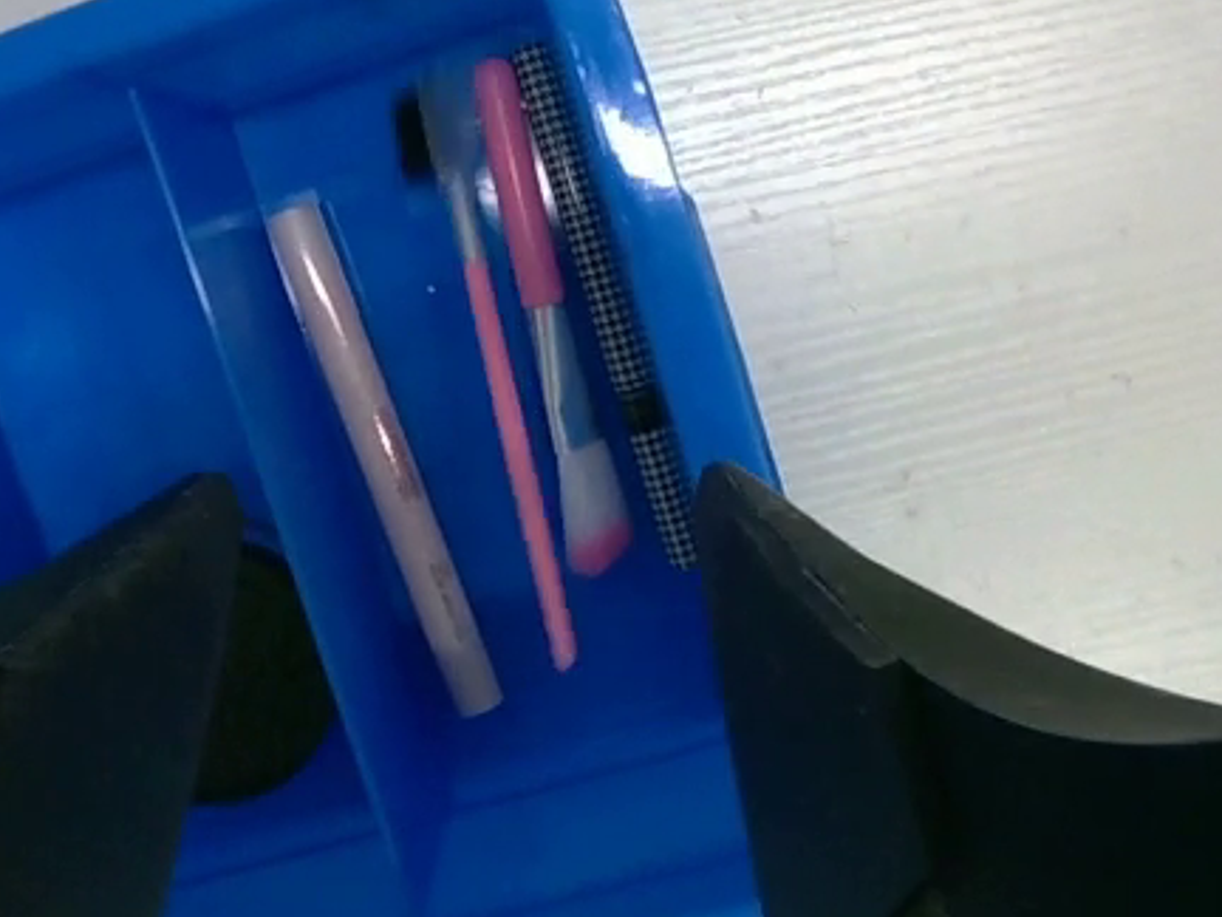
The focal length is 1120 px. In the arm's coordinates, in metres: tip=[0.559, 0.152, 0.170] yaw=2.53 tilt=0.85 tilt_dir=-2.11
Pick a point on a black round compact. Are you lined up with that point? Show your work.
Black round compact: at (267, 677)
Going straight down, the gripper lands at: (528, 414)
Offset right in the image ≈ -0.059 m
Offset up in the image ≈ -0.059 m
Image right, in the arm's axes = (cos(yaw), sin(yaw)) = (cos(2.53), sin(2.53)) = (-0.819, 0.574)
Image up, in the arm's axes = (-sin(yaw), cos(yaw)) = (-0.574, -0.819)
Move = offset right × image right + offset up × image up = -0.059 × (-0.819, 0.574) + (-0.059) × (-0.574, -0.819) = (0.082, 0.014) m
Goal = tip + move = (0.559, 0.152) + (0.082, 0.014) = (0.641, 0.166) m
Distance to move = √(0.082² + 0.014²) = 0.083 m
Lined up (within 0.02 m)? 0.083 ≥ 0.02, so no
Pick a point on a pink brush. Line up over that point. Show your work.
Pink brush: at (541, 338)
Going straight down, the gripper lands at: (528, 414)
Offset right in the image ≈ 0.004 m
Offset up in the image ≈ 0.019 m
Image right, in the arm's axes = (cos(yaw), sin(yaw)) = (cos(2.53), sin(2.53)) = (-0.819, 0.574)
Image up, in the arm's axes = (-sin(yaw), cos(yaw)) = (-0.574, -0.819)
Move = offset right × image right + offset up × image up = 0.004 × (-0.819, 0.574) + 0.019 × (-0.574, -0.819) = (-0.014, -0.013) m
Goal = tip + move = (0.559, 0.152) + (-0.014, -0.013) = (0.545, 0.139) m
Distance to move = √((-0.014)² + (-0.013)²) = 0.019 m
Lined up before the move (within 0.02 m)? 0.019 < 0.02, so yes
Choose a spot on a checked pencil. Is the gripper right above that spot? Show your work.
Checked pencil: at (589, 281)
Going straight down, the gripper lands at: (528, 414)
Offset right in the image ≈ 0.016 m
Offset up in the image ≈ 0.032 m
Image right, in the arm's axes = (cos(yaw), sin(yaw)) = (cos(2.53), sin(2.53)) = (-0.819, 0.574)
Image up, in the arm's axes = (-sin(yaw), cos(yaw)) = (-0.574, -0.819)
Move = offset right × image right + offset up × image up = 0.016 × (-0.819, 0.574) + 0.032 × (-0.574, -0.819) = (-0.031, -0.017) m
Goal = tip + move = (0.559, 0.152) + (-0.031, -0.017) = (0.528, 0.135) m
Distance to move = √((-0.031)² + (-0.017)²) = 0.035 m
Lined up (within 0.02 m)? 0.035 ≥ 0.02, so no
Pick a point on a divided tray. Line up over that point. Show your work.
Divided tray: at (683, 267)
Going straight down, the gripper lands at: (528, 414)
Offset right in the image ≈ 0.033 m
Offset up in the image ≈ 0.032 m
Image right, in the arm's axes = (cos(yaw), sin(yaw)) = (cos(2.53), sin(2.53)) = (-0.819, 0.574)
Image up, in the arm's axes = (-sin(yaw), cos(yaw)) = (-0.574, -0.819)
Move = offset right × image right + offset up × image up = 0.033 × (-0.819, 0.574) + 0.032 × (-0.574, -0.819) = (-0.045, -0.007) m
Goal = tip + move = (0.559, 0.152) + (-0.045, -0.007) = (0.514, 0.145) m
Distance to move = √((-0.045)² + (-0.007)²) = 0.046 m
Lined up before the move (within 0.02 m)? 0.046 ≥ 0.02, so no
